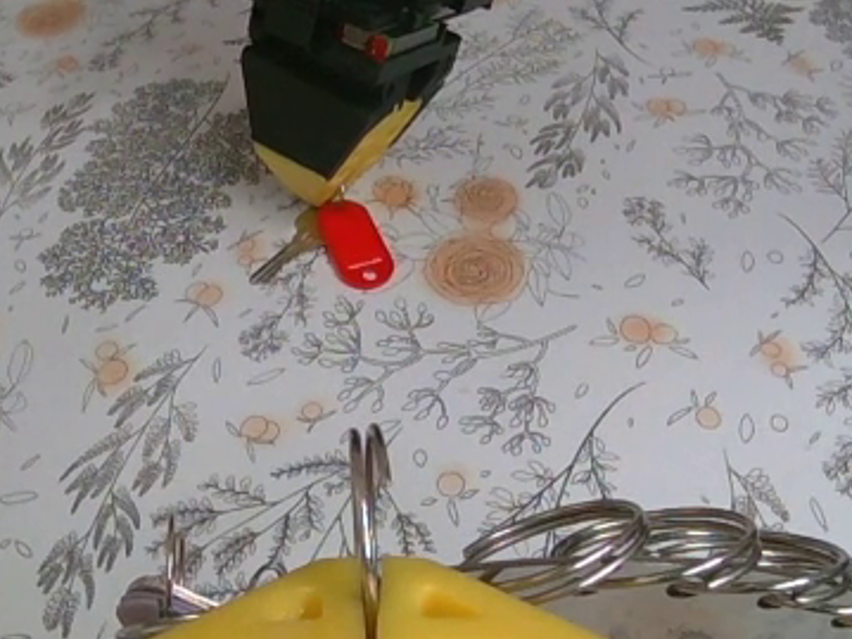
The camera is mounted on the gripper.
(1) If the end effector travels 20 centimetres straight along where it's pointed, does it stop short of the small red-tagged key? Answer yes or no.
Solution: yes
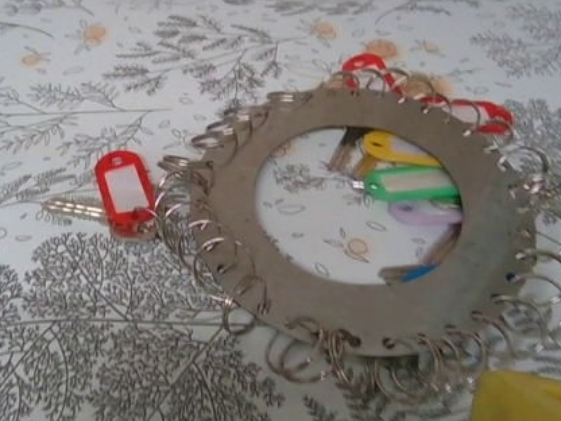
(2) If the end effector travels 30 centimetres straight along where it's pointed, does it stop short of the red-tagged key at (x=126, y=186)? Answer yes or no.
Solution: no
